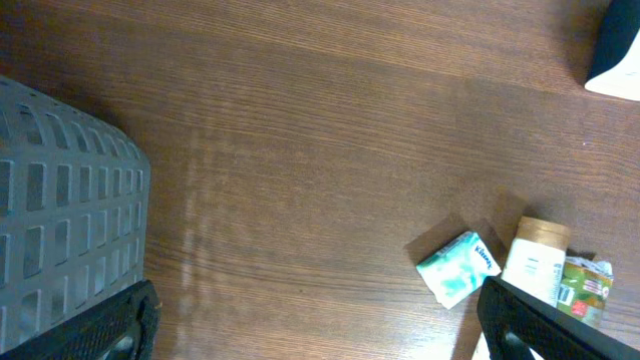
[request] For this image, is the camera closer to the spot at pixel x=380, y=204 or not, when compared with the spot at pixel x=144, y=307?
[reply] no
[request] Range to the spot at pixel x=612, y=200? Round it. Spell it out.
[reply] thirty-nine centimetres
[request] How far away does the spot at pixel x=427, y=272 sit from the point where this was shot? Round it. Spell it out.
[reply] thirty-six centimetres
